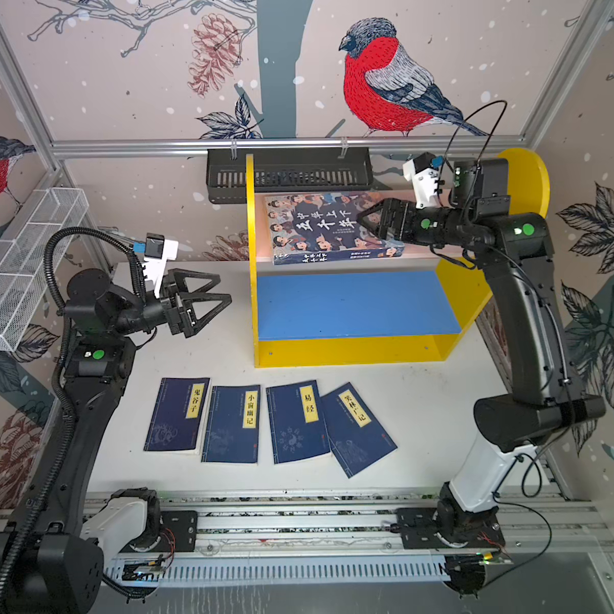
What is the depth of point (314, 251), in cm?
64.8
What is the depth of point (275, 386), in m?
0.94
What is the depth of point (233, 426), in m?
0.87
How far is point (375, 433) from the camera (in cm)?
85.4
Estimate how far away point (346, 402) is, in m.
0.91
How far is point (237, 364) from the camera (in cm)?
99.3
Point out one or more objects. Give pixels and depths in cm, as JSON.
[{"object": "rightmost tilted blue book", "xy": [354, 433], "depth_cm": 85.8}]
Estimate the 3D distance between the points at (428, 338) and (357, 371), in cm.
23.4
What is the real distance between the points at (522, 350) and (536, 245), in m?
0.13
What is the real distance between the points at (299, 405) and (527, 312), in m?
0.56
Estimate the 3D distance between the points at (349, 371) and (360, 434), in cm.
16.8
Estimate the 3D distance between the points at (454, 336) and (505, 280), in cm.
47.6
